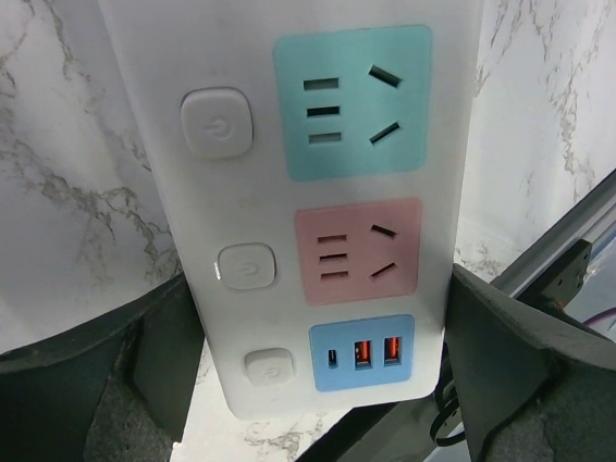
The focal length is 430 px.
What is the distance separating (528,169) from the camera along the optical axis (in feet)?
0.86

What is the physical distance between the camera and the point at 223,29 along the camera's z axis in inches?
3.33

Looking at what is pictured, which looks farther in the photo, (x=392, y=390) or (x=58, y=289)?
(x=392, y=390)

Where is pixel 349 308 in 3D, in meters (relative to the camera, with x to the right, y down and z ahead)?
(0.013, 0.023, 0.127)

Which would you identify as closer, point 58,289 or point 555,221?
point 58,289

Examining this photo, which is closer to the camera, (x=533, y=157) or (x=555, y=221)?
(x=533, y=157)

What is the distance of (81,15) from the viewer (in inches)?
4.00

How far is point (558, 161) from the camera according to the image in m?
0.28

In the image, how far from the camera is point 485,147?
22.4 cm

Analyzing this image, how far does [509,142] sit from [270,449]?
0.21 m

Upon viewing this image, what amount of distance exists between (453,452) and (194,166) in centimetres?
42.2

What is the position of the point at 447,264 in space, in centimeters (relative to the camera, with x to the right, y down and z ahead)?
(4.1, 1.0, 12.4)

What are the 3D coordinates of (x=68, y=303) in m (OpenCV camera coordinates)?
(-0.072, 0.022, 0.132)

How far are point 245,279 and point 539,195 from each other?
0.25 meters

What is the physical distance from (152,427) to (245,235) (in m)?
0.05

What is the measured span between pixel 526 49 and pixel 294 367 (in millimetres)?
190

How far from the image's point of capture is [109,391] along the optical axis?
84 mm

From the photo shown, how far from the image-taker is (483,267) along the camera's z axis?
0.938 feet

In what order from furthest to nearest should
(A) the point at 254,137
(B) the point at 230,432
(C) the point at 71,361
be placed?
(B) the point at 230,432 > (A) the point at 254,137 > (C) the point at 71,361

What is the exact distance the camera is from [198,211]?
10.7 centimetres

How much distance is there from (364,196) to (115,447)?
0.250 ft

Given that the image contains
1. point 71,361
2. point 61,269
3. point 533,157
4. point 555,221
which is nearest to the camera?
point 71,361

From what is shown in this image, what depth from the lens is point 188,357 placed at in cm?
12.9
